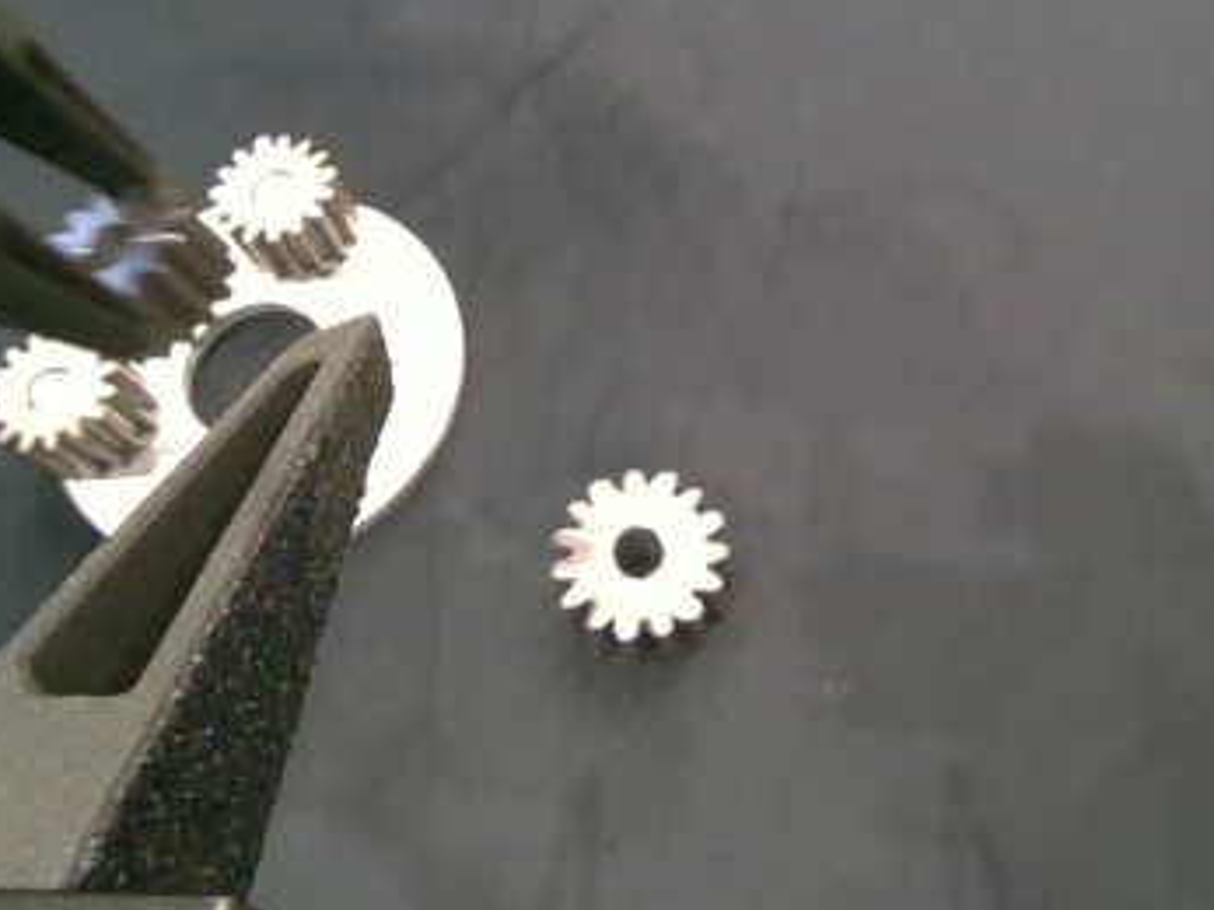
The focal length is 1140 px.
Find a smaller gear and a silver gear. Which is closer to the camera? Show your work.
Smaller gear: pixel (281, 204), depth ≈ 37.3 cm
Silver gear: pixel (641, 544), depth ≈ 33.7 cm
Depths: 33.7 < 37.3
Answer: silver gear
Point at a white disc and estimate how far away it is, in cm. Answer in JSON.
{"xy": [393, 281], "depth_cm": 39.5}
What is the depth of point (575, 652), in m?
0.345
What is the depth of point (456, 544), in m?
0.360
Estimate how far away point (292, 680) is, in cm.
9.8
